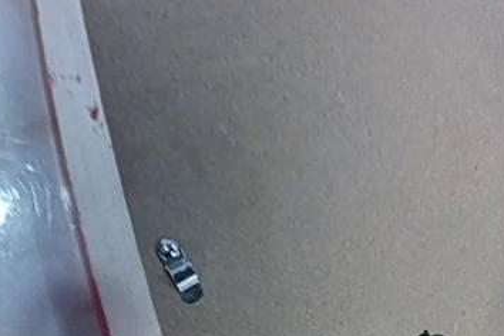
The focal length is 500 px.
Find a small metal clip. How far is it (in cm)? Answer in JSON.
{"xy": [171, 254], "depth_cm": 16.1}
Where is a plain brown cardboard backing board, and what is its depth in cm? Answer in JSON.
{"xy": [339, 110], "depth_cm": 19.8}
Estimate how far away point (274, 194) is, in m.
0.179
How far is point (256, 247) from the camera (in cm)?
17.1
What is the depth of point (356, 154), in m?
0.195
